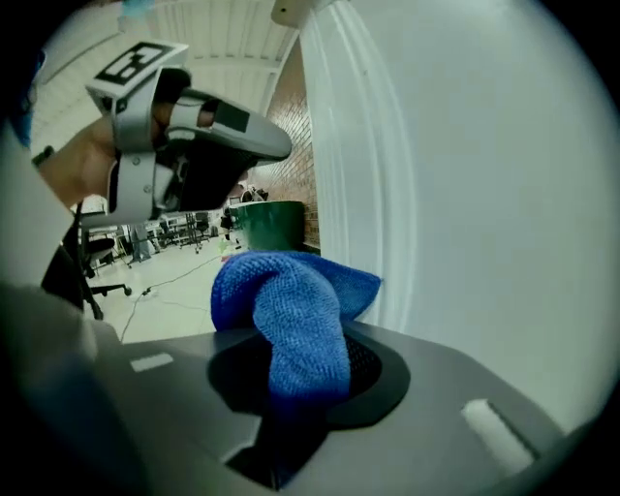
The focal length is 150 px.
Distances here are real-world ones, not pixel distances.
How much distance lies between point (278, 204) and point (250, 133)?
1003 millimetres

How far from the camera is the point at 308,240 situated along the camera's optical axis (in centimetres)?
136.2

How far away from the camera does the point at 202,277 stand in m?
1.03

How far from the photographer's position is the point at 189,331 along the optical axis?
0.43 metres

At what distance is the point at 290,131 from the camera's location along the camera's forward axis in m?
1.33

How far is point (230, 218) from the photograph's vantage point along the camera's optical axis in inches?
96.71

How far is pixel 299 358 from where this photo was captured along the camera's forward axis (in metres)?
0.06

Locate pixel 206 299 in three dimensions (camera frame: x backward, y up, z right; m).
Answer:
(-0.685, -0.295, -0.579)

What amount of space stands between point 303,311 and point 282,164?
2021mm

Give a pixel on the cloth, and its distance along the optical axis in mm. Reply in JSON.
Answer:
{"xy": [291, 310], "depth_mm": 61}

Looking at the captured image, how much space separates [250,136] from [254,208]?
3.387 feet

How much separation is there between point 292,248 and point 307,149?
85.7 centimetres

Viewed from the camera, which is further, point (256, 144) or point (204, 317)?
point (204, 317)

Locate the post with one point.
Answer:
(358,173)

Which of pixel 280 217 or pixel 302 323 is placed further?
pixel 280 217

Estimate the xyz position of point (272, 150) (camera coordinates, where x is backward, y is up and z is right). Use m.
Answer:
(-0.119, 0.089, -0.036)

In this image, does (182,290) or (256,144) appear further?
(182,290)

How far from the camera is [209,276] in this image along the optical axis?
1.03 meters

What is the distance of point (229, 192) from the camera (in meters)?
0.13
